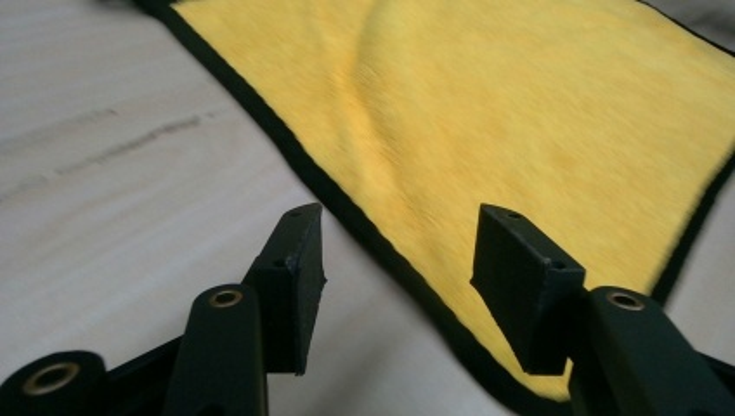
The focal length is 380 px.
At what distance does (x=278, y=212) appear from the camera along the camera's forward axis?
0.533 feet

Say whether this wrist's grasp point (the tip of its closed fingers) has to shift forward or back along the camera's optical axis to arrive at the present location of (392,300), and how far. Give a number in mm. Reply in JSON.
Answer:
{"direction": "forward", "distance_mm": 36}

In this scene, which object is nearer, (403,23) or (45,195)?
(45,195)

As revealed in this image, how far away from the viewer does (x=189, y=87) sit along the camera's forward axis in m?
0.193

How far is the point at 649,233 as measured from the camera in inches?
7.62

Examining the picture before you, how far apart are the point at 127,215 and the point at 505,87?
22.1 centimetres

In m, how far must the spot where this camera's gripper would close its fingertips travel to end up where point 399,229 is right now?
0.055

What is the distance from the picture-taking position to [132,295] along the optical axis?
0.134 meters

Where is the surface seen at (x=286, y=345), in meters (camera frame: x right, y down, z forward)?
(-0.016, 0.027, 0.075)

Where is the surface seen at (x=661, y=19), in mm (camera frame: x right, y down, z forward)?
(268, -172, 341)

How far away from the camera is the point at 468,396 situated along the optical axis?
13.5cm

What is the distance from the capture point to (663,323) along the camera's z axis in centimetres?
6.0

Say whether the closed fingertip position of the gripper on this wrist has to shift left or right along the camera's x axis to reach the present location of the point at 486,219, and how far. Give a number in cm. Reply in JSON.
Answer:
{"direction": "right", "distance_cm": 2.1}

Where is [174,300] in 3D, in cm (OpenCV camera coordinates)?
(-7.0, 3.3, 13.5)

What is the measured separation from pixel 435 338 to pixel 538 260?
0.081 m

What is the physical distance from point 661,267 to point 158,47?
0.934 feet

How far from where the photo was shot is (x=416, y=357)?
5.49 inches

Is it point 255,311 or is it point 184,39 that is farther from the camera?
point 184,39

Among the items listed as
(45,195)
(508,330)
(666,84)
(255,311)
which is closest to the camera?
(255,311)

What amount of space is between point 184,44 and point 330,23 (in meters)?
0.091

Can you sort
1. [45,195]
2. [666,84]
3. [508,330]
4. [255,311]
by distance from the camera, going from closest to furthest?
1. [255,311]
2. [508,330]
3. [45,195]
4. [666,84]

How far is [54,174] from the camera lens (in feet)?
0.504

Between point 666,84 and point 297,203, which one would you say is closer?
point 297,203

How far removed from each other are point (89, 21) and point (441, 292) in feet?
0.779

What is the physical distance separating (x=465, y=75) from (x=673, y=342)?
8.40 inches

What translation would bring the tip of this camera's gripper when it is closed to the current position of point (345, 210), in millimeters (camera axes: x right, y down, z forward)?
(-19, -6, 56)

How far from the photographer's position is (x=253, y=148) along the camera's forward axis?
0.179 meters
